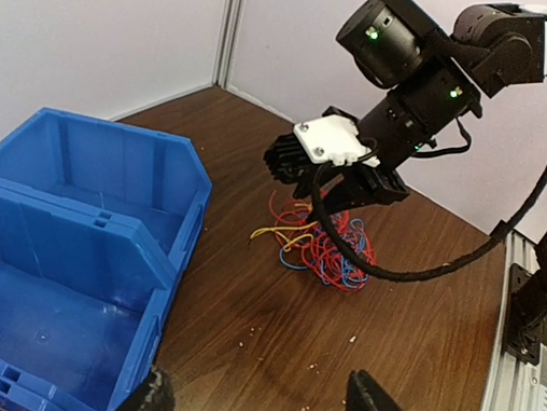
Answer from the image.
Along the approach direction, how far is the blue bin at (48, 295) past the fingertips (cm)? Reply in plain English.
Around 19.5 cm to go.
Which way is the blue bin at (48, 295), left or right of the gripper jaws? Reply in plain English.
Left.
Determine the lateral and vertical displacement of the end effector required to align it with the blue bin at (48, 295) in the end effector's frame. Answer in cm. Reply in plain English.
It's 22.0 cm left and 13.9 cm down in the gripper's frame.
